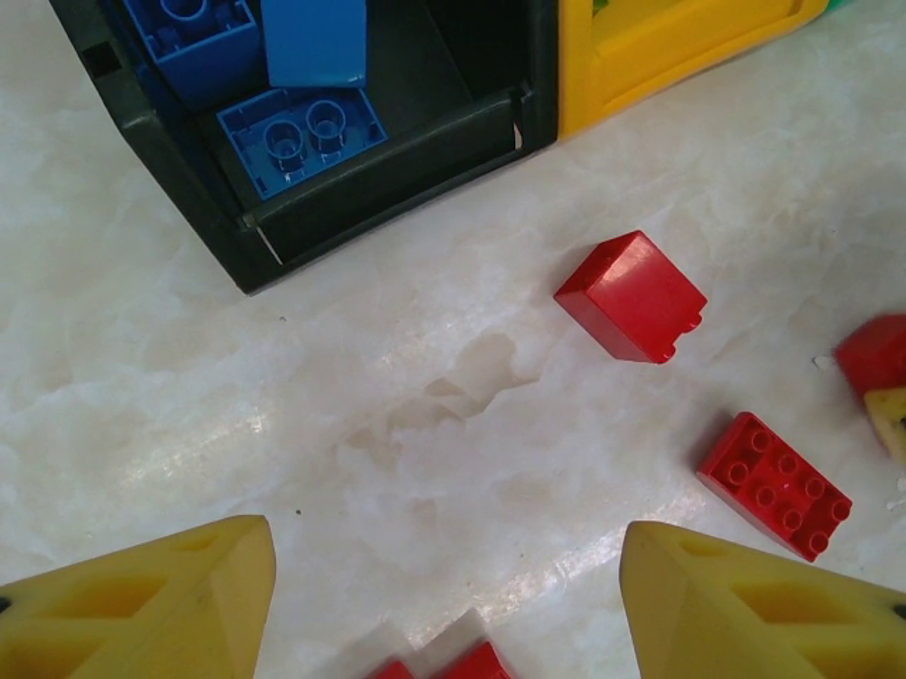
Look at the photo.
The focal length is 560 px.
<question>After a vertical flip of this frame, where would the blue bricks appear: left or right?</question>
<answer>left</answer>
<question>Shifting the gripper to the camera's right: is that moving closer to the blue bricks?</question>
<answer>no</answer>
